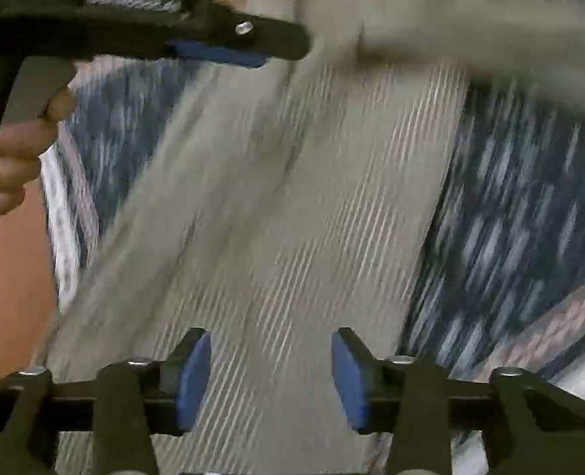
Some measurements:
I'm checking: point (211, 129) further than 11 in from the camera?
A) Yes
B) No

A) Yes

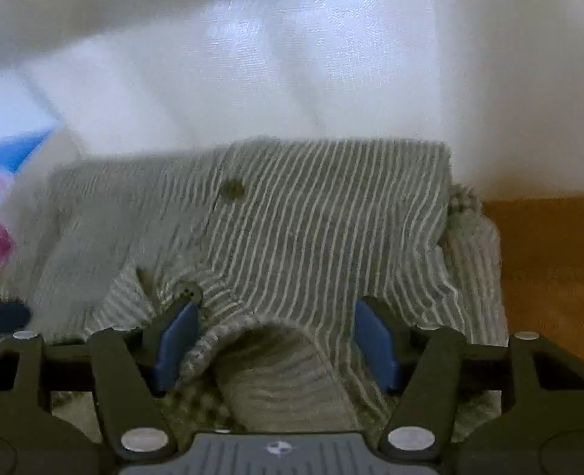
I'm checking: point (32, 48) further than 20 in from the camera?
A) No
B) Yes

A) No

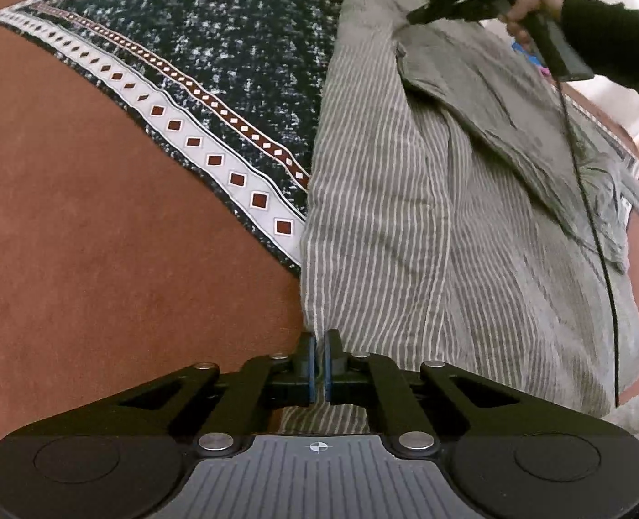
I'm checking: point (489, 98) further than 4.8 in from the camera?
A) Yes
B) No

A) Yes

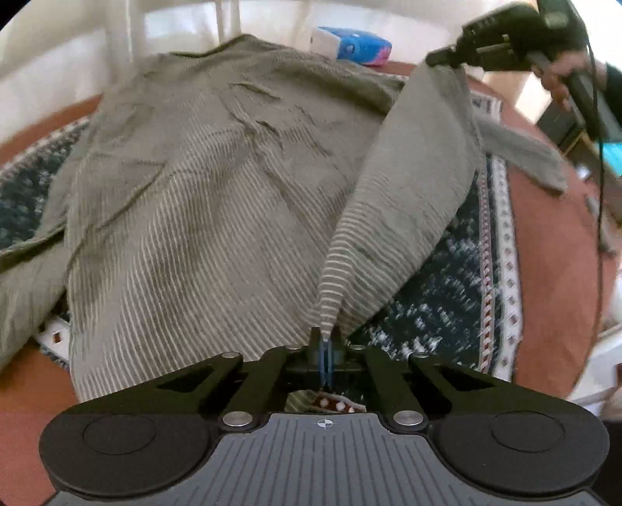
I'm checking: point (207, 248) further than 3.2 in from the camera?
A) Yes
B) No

A) Yes

